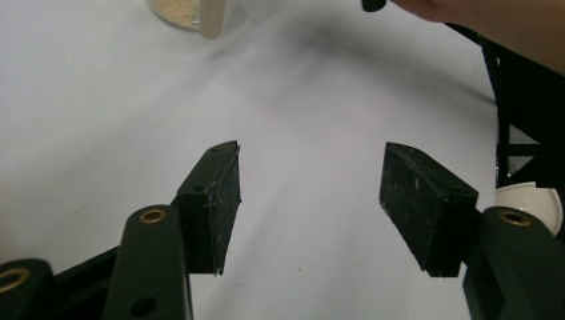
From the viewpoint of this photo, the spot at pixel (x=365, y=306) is 18.3 centimetres away.
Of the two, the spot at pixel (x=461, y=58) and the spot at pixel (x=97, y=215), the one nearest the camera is the spot at pixel (x=97, y=215).
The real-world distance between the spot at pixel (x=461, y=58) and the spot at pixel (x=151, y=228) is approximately 42.5 centimetres.
